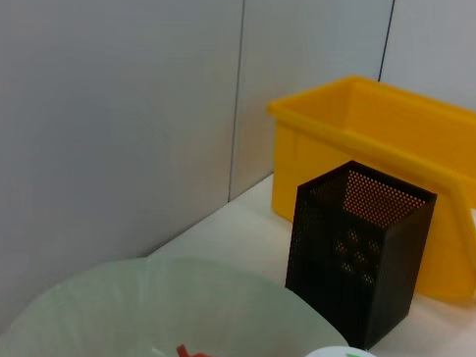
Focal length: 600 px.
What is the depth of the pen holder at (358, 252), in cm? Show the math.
Real span ≈ 9.6 cm
Edges: (291, 239), (418, 270)
Span in the image = √((418 - 291)² + (270 - 239)²) = 131 px
Depth = focal length · real span / span in the image = 600 · 9.6 / 131 = 44.0 cm
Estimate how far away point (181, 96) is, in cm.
49.8
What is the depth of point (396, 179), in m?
0.447
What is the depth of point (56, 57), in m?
0.380
